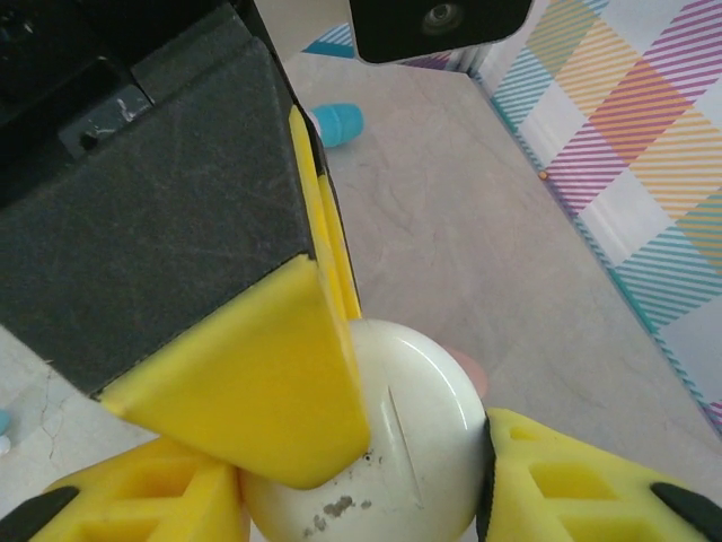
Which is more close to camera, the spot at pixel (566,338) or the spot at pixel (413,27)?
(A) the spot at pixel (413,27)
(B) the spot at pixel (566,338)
(A) the spot at pixel (413,27)

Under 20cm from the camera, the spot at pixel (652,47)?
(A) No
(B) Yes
(A) No

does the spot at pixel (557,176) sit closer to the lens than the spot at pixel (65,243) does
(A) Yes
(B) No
(B) No

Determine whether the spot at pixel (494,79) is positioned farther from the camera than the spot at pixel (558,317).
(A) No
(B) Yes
(B) Yes

